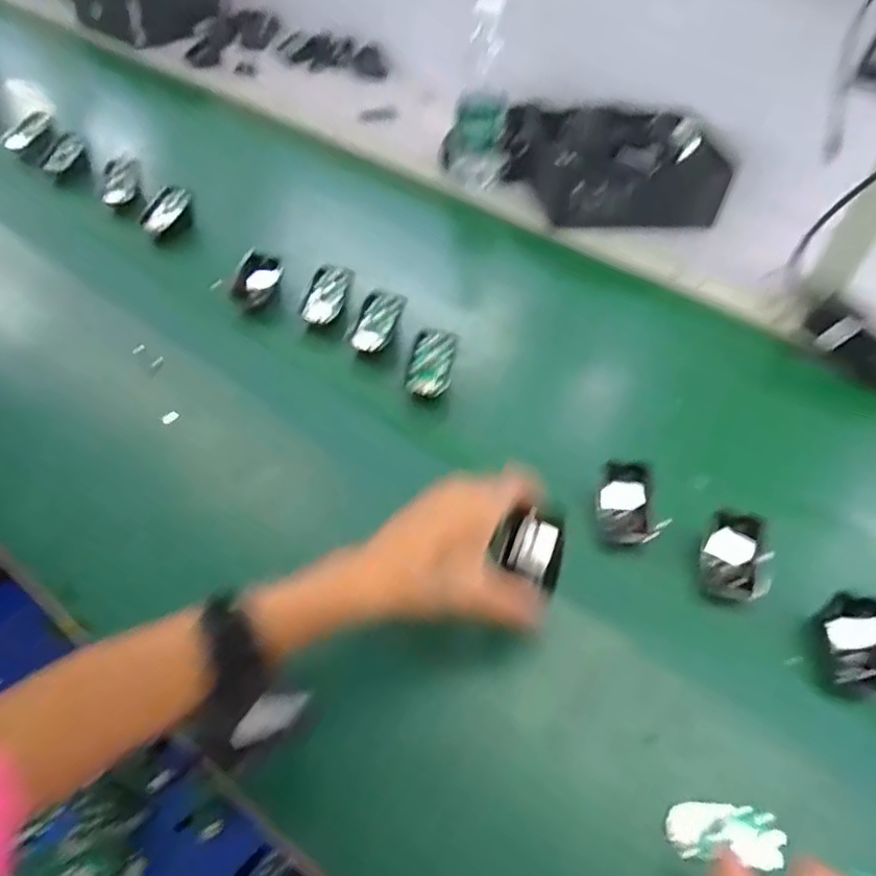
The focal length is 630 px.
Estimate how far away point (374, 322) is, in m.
0.667
